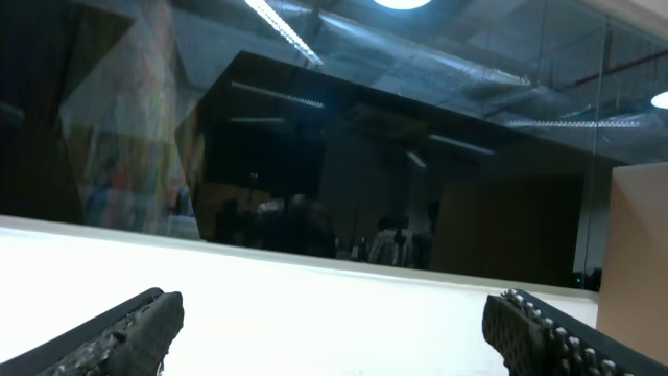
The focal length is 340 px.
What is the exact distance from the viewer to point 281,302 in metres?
0.710

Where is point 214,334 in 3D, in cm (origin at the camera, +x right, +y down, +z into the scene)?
(-24.1, 28.8, 66.5)

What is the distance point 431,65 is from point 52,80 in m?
0.852

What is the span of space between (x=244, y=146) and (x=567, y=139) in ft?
3.163

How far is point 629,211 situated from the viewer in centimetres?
99.0

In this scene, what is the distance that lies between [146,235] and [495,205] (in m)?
0.879

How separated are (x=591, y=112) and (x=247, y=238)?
1.112 m

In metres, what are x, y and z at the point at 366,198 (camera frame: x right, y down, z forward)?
(0.075, 0.025, 0.838)

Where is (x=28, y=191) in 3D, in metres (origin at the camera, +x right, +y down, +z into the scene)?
(-0.585, 0.006, 0.638)

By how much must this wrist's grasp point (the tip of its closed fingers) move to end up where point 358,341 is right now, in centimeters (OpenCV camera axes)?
(5.0, 30.4, 65.6)

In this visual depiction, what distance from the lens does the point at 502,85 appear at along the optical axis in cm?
96.9

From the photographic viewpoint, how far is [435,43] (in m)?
0.911

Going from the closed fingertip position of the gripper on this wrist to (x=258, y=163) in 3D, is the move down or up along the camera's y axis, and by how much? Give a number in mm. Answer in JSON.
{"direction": "up", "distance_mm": 91}

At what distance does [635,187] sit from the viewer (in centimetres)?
99.4

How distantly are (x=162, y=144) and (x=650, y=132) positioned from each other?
1.426 metres

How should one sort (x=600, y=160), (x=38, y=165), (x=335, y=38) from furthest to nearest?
1. (x=600, y=160)
2. (x=335, y=38)
3. (x=38, y=165)

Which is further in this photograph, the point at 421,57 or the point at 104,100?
the point at 421,57

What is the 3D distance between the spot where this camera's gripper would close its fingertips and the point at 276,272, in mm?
647

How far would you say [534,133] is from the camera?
3.301 ft

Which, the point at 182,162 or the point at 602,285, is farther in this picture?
the point at 602,285

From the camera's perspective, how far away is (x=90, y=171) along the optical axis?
670 mm

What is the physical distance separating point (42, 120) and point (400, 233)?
79.9cm

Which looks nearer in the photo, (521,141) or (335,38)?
(335,38)

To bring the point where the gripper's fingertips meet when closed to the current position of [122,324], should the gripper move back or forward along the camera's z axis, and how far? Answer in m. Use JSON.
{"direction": "back", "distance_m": 0.020}

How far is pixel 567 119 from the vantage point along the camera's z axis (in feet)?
3.429

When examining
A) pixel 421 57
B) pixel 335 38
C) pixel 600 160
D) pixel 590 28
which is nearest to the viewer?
pixel 335 38

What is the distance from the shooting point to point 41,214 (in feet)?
2.104
